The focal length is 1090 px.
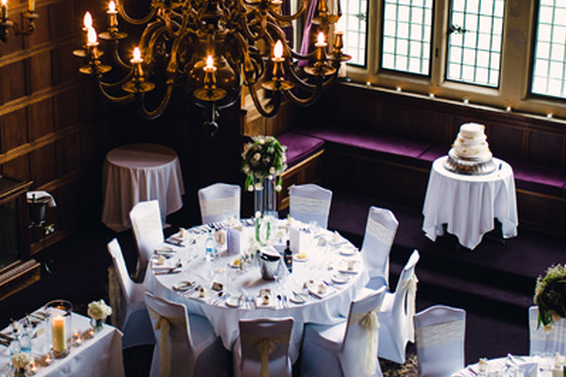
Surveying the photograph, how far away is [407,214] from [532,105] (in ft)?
5.42

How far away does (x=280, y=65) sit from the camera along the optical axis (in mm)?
6025

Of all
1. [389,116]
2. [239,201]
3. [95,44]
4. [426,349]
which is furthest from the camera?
[389,116]

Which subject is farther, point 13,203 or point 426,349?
point 13,203

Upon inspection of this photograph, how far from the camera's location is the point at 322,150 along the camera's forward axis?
38.1 feet

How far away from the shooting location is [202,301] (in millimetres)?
8321

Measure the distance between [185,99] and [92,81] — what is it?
95cm

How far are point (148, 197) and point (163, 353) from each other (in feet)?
8.74

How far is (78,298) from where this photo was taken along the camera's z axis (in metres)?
9.89

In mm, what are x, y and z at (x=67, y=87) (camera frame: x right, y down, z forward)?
(-2106, -989, 10576)

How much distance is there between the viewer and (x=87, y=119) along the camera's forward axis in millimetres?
10938

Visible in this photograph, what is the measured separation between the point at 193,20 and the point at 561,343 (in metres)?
3.56

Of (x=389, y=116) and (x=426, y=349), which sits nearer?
(x=426, y=349)

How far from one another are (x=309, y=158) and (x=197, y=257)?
2.78 meters

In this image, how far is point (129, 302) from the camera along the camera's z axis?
9.02m

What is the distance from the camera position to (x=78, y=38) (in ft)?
34.5

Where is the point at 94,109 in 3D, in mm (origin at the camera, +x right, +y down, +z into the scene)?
(-1912, -796, 10996)

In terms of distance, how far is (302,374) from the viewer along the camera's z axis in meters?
8.71

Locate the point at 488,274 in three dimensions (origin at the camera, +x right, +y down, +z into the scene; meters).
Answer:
(1.85, 0.77, 10.02)

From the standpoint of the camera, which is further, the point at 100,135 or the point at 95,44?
the point at 100,135

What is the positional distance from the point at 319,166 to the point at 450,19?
207cm

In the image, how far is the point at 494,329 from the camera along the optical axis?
9.55m

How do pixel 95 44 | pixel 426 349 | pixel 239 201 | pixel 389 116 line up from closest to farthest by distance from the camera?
1. pixel 95 44
2. pixel 426 349
3. pixel 239 201
4. pixel 389 116
